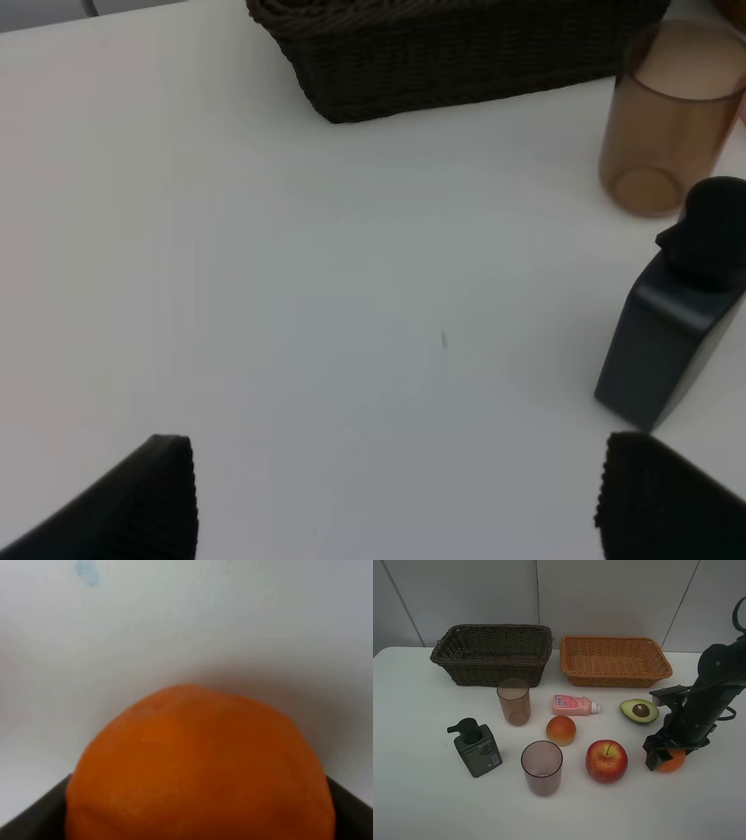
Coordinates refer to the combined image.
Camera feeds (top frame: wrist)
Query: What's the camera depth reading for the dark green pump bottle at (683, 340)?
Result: ~11 inches
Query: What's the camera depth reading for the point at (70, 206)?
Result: ~18 inches
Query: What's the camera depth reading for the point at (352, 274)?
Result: ~16 inches
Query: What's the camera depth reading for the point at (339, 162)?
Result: ~19 inches
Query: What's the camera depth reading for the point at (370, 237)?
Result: ~17 inches
